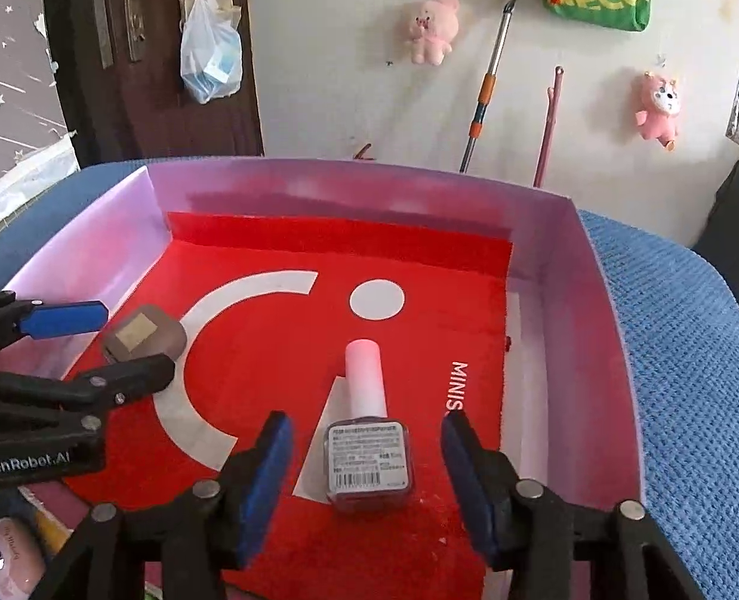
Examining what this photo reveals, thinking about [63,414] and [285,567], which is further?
[285,567]

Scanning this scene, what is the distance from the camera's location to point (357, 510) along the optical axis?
12.9 cm

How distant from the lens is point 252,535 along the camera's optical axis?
0.064 m

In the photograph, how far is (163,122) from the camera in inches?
27.03

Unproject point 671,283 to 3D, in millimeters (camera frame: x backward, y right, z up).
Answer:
(-243, 267, 21)

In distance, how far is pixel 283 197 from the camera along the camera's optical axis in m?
0.239

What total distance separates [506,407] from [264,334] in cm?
13.7

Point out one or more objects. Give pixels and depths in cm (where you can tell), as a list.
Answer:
- blue textured cloth (693,390)
- nail polish bottle (369,447): 13.3 cm

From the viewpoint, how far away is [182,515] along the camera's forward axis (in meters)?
0.061

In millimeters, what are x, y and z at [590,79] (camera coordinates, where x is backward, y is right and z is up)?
(-838, 684, 707)

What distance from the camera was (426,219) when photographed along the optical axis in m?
0.222

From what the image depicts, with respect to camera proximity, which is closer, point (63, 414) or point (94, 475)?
point (63, 414)

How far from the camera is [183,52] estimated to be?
64.1cm

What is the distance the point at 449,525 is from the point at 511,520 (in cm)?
7.7

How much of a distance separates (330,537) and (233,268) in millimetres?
187

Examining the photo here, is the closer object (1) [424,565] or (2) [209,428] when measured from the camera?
(1) [424,565]

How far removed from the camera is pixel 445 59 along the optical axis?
38.20 inches

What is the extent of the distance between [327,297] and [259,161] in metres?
0.103
